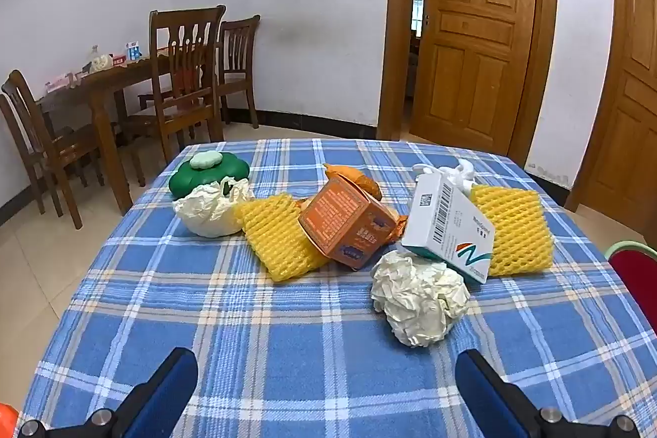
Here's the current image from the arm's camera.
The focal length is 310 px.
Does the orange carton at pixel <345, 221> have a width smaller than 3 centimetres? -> no
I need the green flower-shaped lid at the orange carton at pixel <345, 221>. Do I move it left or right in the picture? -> right
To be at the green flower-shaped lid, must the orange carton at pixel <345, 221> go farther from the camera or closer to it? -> farther
